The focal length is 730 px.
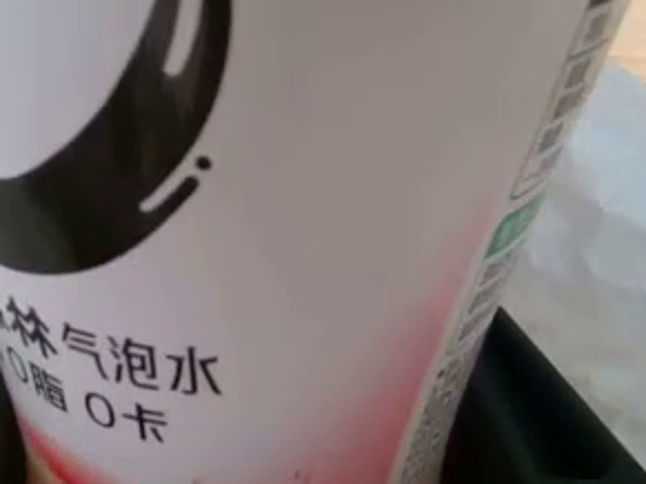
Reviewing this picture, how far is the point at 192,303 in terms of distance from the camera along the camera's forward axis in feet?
0.19

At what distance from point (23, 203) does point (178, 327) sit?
0.02m

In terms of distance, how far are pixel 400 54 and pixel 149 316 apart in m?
0.03

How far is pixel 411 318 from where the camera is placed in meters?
0.07

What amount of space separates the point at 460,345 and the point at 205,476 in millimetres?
28

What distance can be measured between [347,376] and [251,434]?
0.034 feet

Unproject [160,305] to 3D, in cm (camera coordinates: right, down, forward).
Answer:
(-1.3, 0.5, 5.9)

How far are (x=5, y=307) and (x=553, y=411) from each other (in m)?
0.07

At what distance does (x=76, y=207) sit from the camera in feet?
0.18

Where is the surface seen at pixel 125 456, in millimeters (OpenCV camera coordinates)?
(-19, 21, 68)

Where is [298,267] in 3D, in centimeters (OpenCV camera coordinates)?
(-0.2, 0.2, 5.9)

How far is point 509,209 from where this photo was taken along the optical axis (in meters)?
0.07

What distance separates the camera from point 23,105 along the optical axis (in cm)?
5.2

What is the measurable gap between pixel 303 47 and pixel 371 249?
18 millimetres

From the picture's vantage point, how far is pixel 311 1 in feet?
0.16

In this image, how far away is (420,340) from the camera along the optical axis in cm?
6.8

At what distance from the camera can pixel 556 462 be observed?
8.9cm

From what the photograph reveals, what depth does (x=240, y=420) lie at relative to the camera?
66 mm
